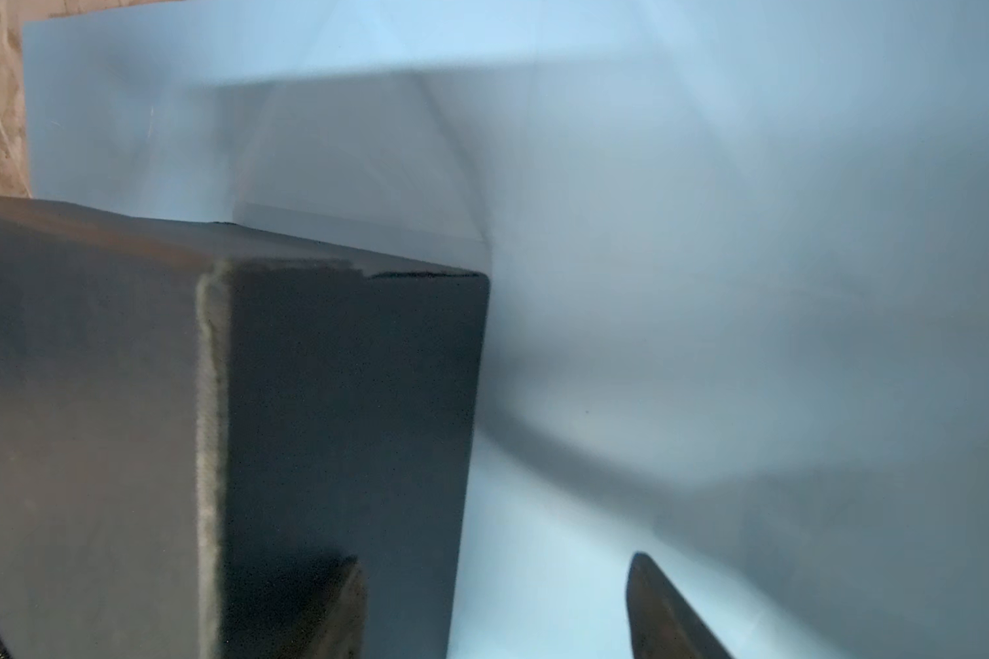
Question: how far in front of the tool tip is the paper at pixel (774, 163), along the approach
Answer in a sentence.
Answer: Along the gripper's pointing direction, the paper at pixel (774, 163) lies ahead of the fingertips by 3.0 centimeters.

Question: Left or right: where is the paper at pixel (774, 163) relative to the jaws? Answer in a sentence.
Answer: To grasp the paper at pixel (774, 163), the jaws have to slide right.

